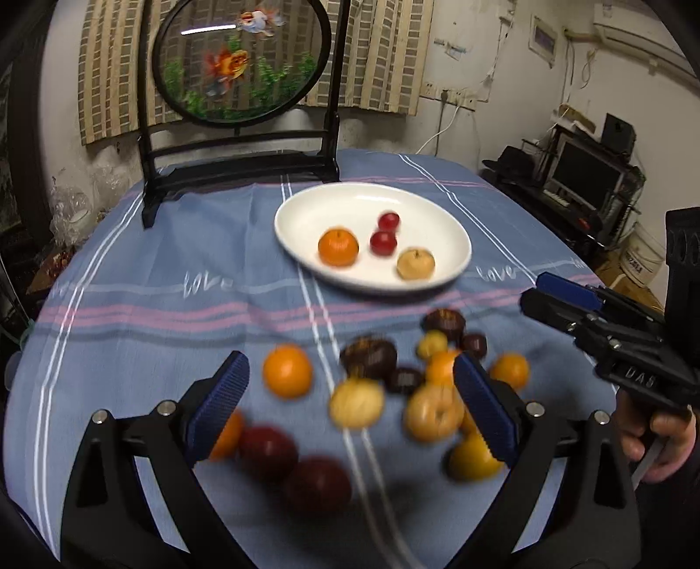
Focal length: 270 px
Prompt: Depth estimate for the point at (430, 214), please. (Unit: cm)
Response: Approximately 40.0 cm

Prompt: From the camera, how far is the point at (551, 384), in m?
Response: Approximately 0.203 m

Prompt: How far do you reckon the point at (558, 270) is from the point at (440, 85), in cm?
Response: Approximately 107.2 cm

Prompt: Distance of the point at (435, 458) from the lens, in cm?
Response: Approximately 15.9 cm

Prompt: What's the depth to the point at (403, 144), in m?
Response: Approximately 1.123 m

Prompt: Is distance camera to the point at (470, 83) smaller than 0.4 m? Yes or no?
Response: No

